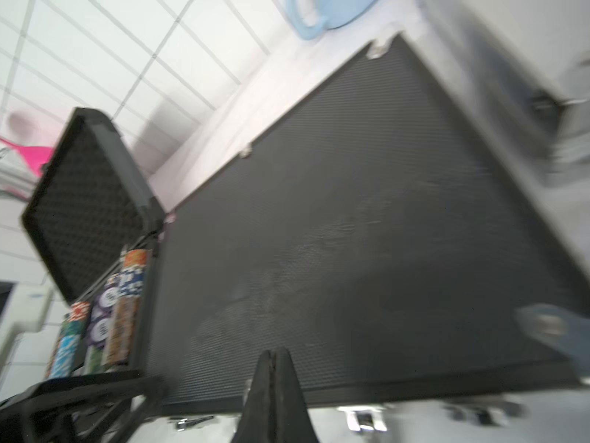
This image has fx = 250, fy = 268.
Pixel (x=303, y=287) lies at roughly 170 mm from the camera.
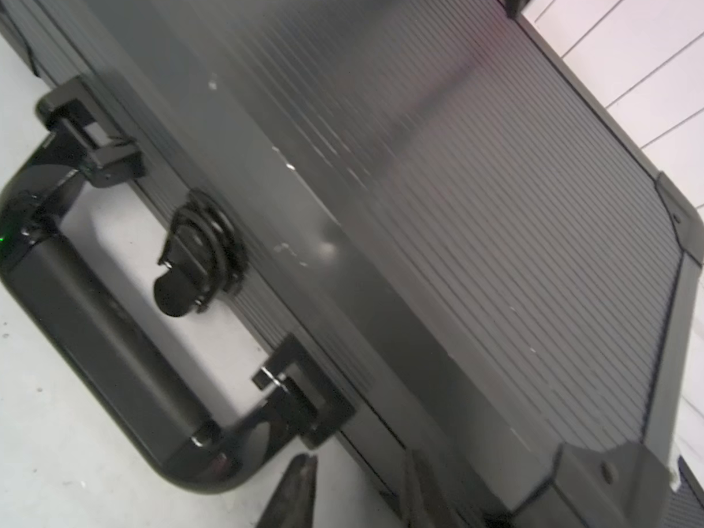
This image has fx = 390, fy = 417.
Pixel (x=527, y=438) lies at roughly 109 mm from the camera.
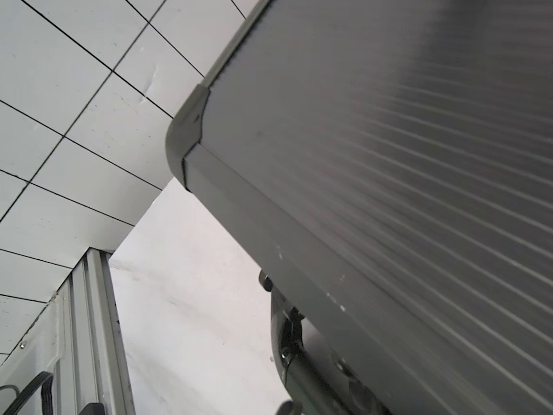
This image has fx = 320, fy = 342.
Pixel (x=14, y=28) lies at roughly 360 mm from the camera.
